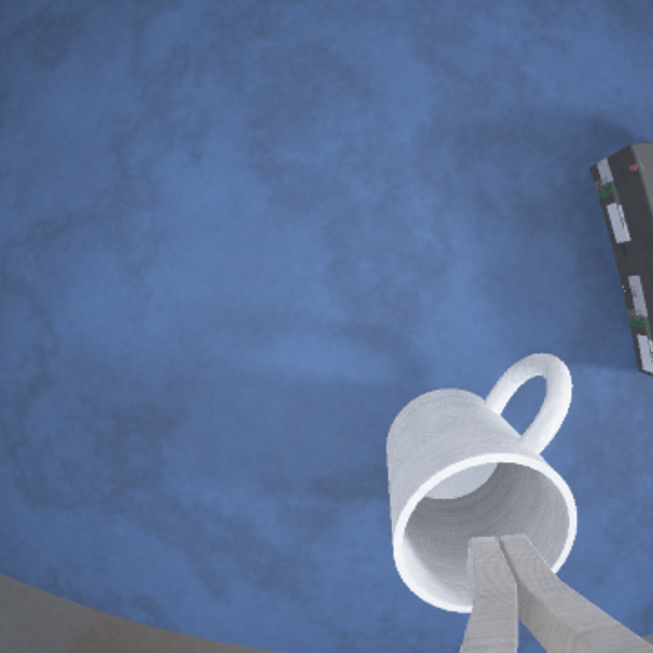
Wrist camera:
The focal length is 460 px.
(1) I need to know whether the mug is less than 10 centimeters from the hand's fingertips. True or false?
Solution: False.
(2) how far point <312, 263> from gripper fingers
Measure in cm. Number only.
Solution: 17.4
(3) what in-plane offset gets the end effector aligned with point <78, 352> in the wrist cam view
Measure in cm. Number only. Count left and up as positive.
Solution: (22.4, 4.2)
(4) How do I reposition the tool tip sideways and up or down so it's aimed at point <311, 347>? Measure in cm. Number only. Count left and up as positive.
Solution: (7.2, 4.7)
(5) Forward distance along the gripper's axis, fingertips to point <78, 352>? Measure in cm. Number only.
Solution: 12.7
